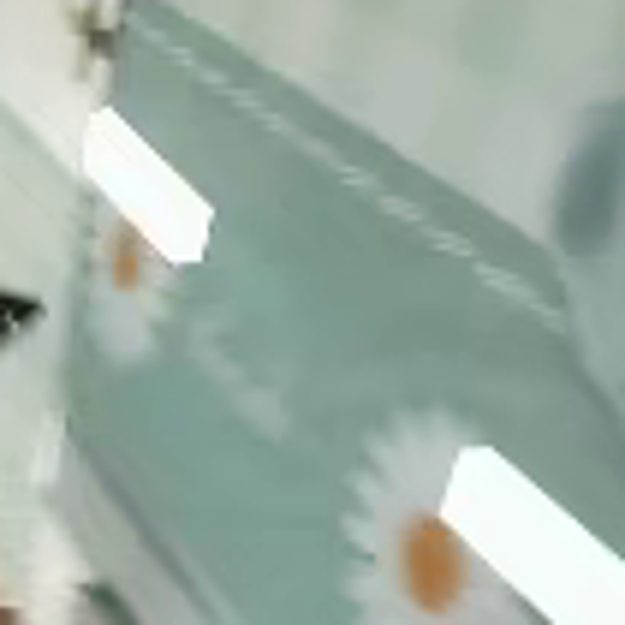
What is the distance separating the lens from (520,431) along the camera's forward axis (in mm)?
452

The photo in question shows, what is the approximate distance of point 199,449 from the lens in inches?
25.43

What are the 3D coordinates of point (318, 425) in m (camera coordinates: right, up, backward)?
(0.002, -0.047, -0.559)

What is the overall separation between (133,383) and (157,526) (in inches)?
3.01

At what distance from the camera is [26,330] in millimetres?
840

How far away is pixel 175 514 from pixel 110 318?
0.402ft

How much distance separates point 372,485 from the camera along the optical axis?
528mm

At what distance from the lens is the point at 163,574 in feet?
2.237

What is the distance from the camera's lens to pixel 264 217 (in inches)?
23.15

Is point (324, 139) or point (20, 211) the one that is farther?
point (20, 211)

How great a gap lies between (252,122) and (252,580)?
203 millimetres

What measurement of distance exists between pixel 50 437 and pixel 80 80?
20.9 cm

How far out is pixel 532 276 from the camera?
17.43 inches

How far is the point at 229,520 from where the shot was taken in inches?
24.54

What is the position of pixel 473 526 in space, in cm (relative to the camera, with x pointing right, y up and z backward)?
(5.7, -7.5, -47.6)

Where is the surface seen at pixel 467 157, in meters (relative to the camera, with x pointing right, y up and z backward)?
(0.052, 0.052, -0.467)

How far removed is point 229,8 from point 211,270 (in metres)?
0.116

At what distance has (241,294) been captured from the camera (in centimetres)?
60.9

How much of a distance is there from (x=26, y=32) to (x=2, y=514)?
0.306m

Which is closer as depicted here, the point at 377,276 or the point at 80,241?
the point at 377,276
